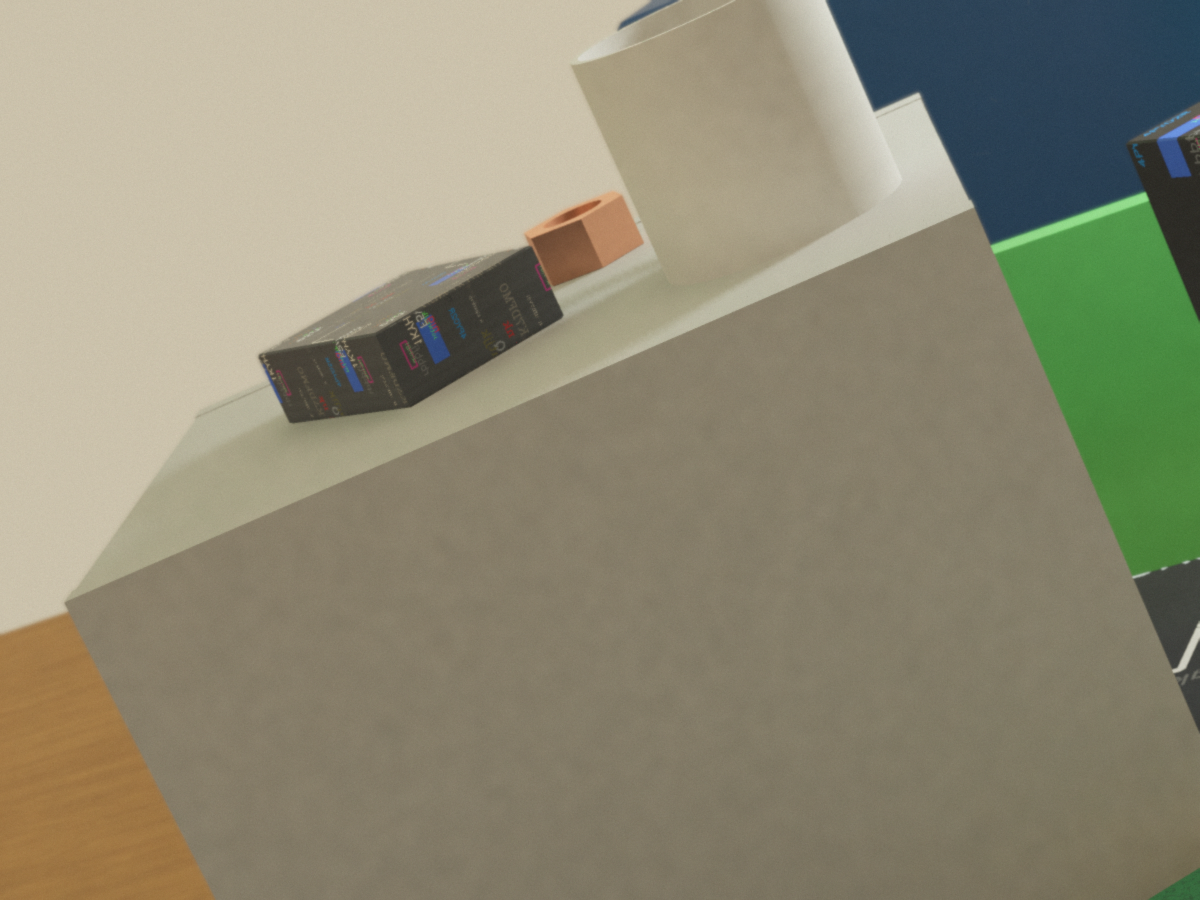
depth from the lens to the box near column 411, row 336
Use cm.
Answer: 105.3
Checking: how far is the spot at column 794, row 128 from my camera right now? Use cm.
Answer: 101.2
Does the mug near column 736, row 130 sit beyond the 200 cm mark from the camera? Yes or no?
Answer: No.
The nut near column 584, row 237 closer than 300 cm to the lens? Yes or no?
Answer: Yes.
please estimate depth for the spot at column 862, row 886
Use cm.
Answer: 100.6
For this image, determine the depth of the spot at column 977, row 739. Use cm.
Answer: 99.2
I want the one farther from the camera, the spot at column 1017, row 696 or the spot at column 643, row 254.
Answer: spot at column 643, row 254
